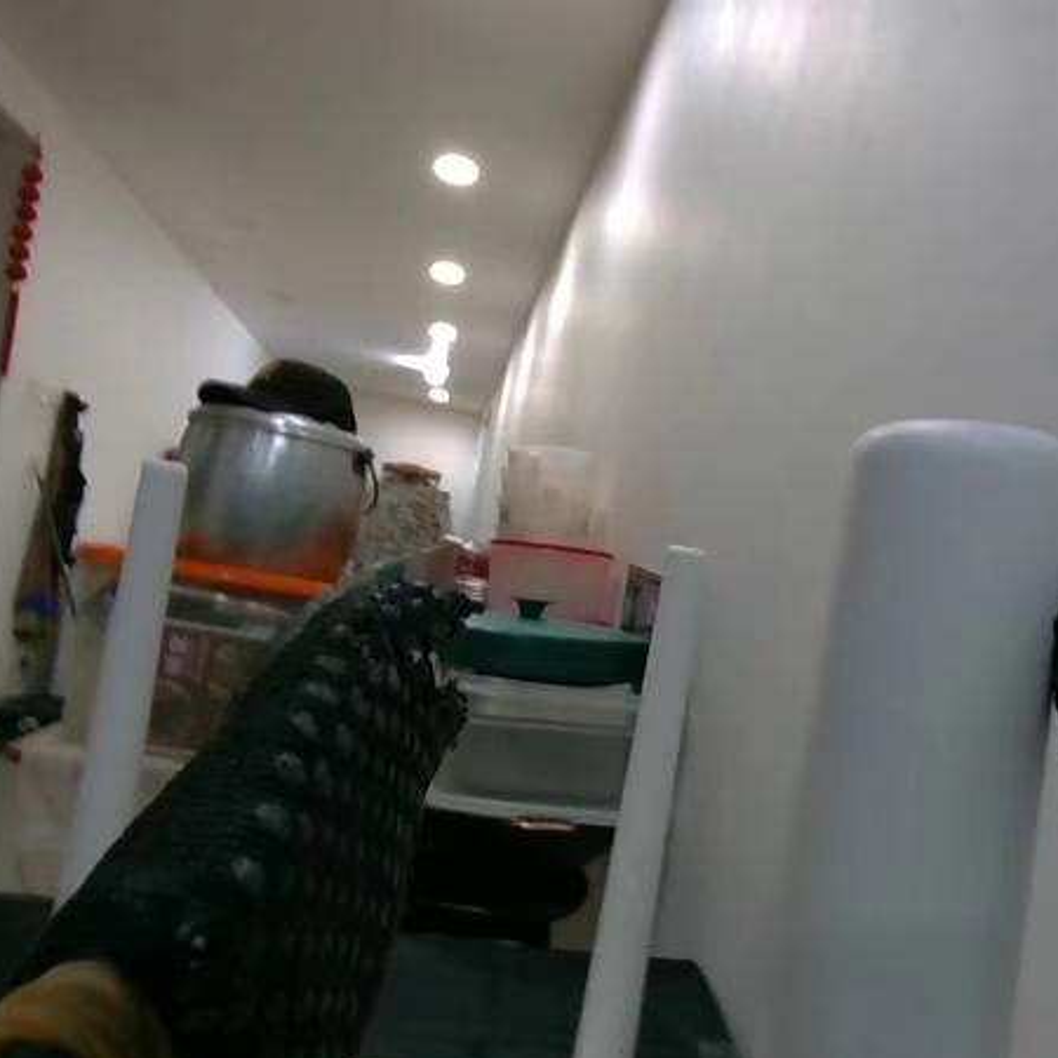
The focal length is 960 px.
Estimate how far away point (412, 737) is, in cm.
8.5
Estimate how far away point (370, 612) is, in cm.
8.7
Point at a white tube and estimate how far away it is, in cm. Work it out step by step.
Pixel: (899, 941)
Endpoints: (807, 768), (1038, 797)
Size in pixels = √((1038 - 807)² + (797 - 768)²) = 233 px
True size ≈ 2.3 cm
Depth = focal length × true size / size in pixels = 960 × 2.3 / 233 = 9.5 cm
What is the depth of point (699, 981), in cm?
91.1
